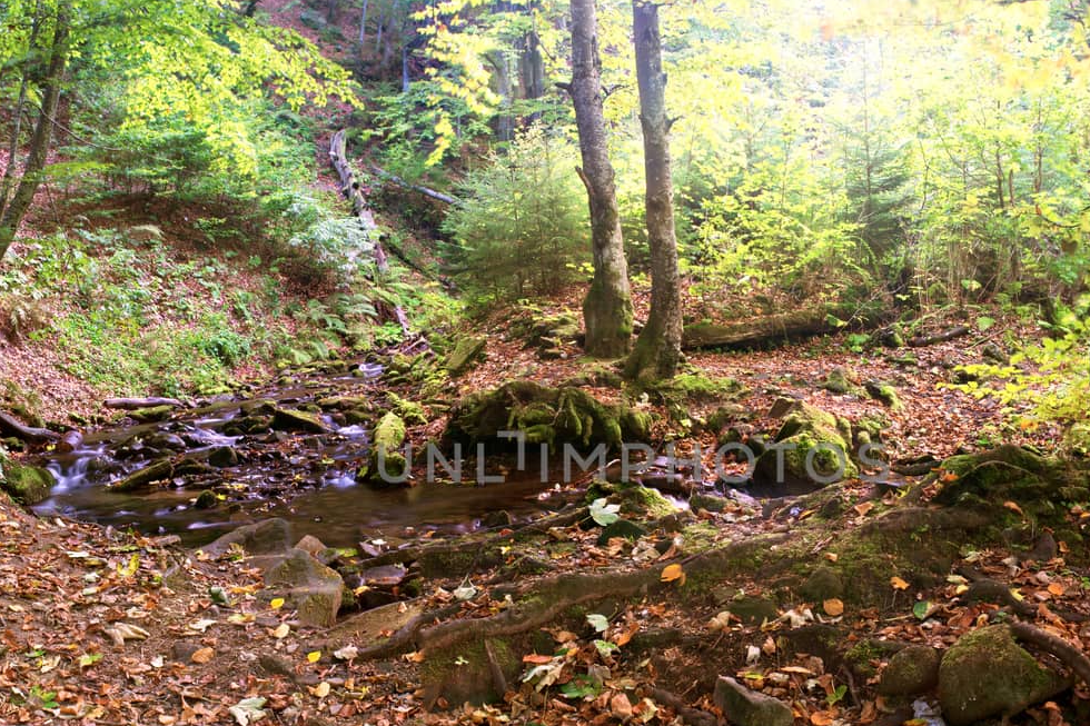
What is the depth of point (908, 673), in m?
4.262
